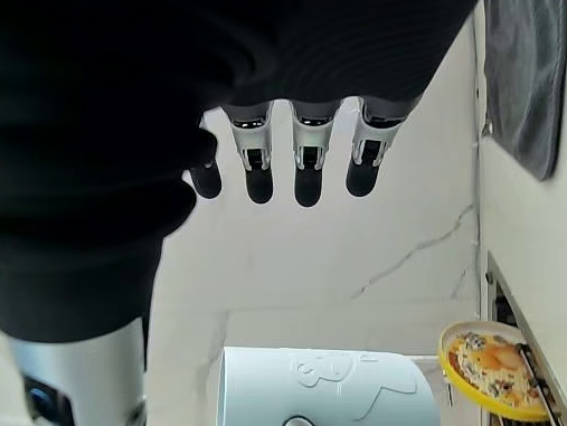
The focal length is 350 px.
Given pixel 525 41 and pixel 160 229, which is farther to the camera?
pixel 525 41

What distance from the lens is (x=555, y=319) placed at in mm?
363

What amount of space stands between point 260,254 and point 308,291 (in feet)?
0.578

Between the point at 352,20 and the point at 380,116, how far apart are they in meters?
0.064

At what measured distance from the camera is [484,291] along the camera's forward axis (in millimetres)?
708

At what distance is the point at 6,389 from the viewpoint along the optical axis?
1.098 metres

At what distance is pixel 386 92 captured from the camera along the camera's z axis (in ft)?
0.320

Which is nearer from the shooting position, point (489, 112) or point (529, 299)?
point (529, 299)

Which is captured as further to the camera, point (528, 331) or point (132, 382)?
point (528, 331)

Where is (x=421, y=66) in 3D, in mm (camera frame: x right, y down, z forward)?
(33, -35, 90)

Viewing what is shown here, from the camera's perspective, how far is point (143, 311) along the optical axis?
0.231ft

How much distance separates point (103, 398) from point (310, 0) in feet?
0.286

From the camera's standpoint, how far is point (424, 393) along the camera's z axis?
207 mm

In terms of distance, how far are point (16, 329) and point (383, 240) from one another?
0.848m

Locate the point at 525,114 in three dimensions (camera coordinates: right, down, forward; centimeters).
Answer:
(27.2, -11.0, 41.3)

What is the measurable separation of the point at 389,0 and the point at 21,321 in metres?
0.086

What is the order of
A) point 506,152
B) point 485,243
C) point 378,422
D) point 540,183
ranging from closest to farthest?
point 378,422
point 540,183
point 506,152
point 485,243

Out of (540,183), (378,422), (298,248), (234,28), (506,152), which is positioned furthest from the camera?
(298,248)

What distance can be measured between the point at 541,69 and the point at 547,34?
0.032 m

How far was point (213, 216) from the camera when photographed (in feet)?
3.068

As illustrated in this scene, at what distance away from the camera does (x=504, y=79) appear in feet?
1.624

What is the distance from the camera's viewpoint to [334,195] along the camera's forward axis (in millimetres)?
833

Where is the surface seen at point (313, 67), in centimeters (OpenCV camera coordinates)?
(0.7, -3.3, 8.4)
